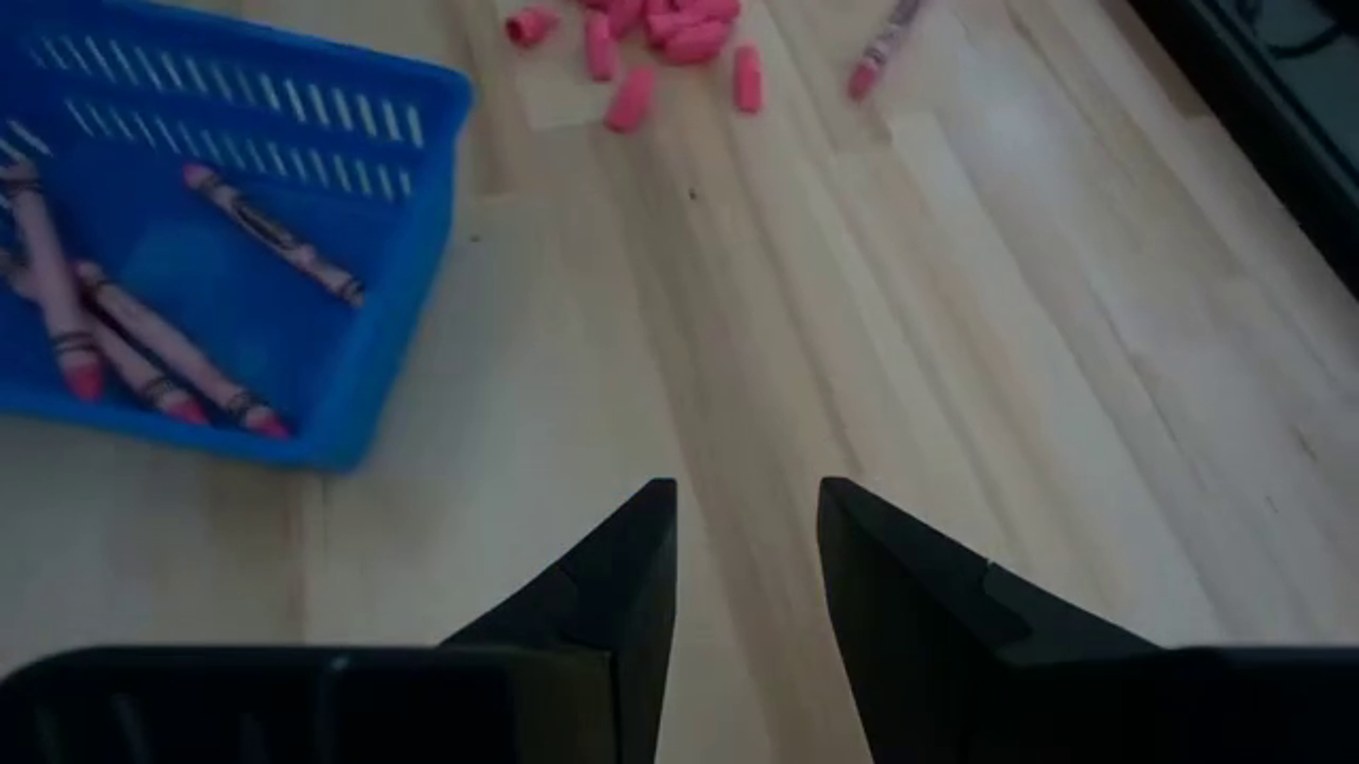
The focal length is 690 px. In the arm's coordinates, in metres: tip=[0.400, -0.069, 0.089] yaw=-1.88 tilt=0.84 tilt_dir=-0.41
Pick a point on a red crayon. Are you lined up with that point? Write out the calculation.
Red crayon: at (143, 325)
Where the gripper would land if lowered vertically: (690, 604)
Error right in the picture ≈ -0.158 m
Error up in the picture ≈ 0.070 m
Picture right, in the arm's axes = (cos(yaw), sin(yaw)) = (cos(-1.88), sin(-1.88)) = (-0.304, -0.953)
Picture up, in the arm's axes = (-sin(yaw), cos(yaw)) = (0.953, -0.304)
Move = error right * picture right + error up * picture up = -0.158 * (-0.304, -0.953) + 0.070 * (0.953, -0.304) = (0.115, 0.129) m
New position = tip + move = (0.400, -0.069) + (0.115, 0.129) = (0.515, 0.060) m
Distance to move = sqrt(0.115^2 + 0.129^2) = 0.173 m
Lined up (within 0.02 m)? 0.173 >= 0.02, so no
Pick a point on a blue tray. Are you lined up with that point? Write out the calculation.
Blue tray: at (153, 88)
Where the gripper would land if lowered vertically: (690, 604)
Error right in the picture ≈ -0.163 m
Error up in the picture ≈ 0.137 m
Picture right, in the arm's axes = (cos(yaw), sin(yaw)) = (cos(-1.88), sin(-1.88)) = (-0.304, -0.953)
Picture up, in the arm's axes = (-sin(yaw), cos(yaw)) = (0.953, -0.304)
Move = error right * picture right + error up * picture up = -0.163 * (-0.304, -0.953) + 0.137 * (0.953, -0.304) = (0.180, 0.114) m
New position = tip + move = (0.400, -0.069) + (0.180, 0.114) = (0.580, 0.045) m
Distance to move = sqrt(0.180^2 + 0.114^2) = 0.213 m
Lined up (within 0.02 m)? 0.213 >= 0.02, so no
